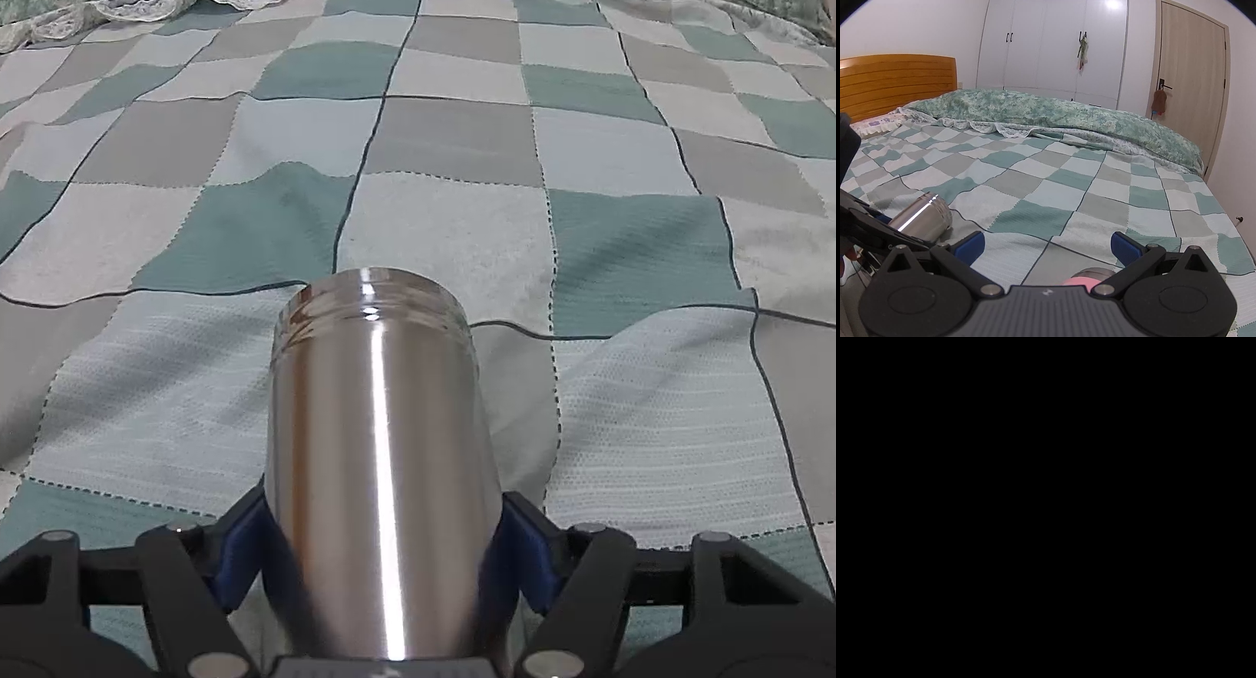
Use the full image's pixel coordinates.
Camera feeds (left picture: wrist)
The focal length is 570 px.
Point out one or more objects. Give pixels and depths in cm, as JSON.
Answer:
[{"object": "checked bedspread", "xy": [622, 232], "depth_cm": 26.4}, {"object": "steel cup", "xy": [379, 463], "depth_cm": 11.9}]

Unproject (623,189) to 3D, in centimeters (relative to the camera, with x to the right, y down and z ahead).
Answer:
(11.5, -8.4, 30.0)

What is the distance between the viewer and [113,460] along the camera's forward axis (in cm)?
18.1

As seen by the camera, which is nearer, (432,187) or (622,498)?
(622,498)

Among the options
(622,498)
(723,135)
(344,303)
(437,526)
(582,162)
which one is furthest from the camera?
(723,135)

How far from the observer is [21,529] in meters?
0.16

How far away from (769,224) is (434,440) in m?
0.26

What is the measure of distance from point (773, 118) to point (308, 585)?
0.49m

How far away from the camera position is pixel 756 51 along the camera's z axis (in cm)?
51.3

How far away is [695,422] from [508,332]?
8.0cm

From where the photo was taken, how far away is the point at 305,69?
0.40 m

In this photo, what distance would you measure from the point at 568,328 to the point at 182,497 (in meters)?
0.16

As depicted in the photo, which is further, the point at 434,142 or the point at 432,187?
the point at 434,142

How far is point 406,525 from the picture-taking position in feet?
0.36

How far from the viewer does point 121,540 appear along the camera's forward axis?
161mm

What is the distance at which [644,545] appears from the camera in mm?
164

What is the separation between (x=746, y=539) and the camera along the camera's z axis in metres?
0.16

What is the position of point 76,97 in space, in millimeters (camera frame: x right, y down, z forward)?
(-304, -222, 418)
